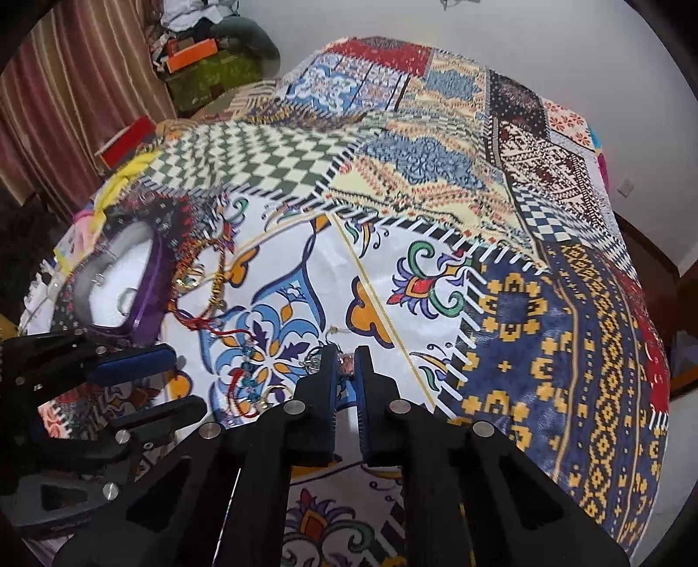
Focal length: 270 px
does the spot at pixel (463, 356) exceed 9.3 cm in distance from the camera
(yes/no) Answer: yes
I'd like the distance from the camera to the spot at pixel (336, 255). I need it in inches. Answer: 6.1 in
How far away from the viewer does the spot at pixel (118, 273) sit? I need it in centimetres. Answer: 16.5 cm
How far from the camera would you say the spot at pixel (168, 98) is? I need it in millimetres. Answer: 1111 mm
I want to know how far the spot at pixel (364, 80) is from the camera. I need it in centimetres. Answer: 42.6 cm
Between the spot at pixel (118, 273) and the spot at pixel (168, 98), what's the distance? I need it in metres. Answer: 1.754 m
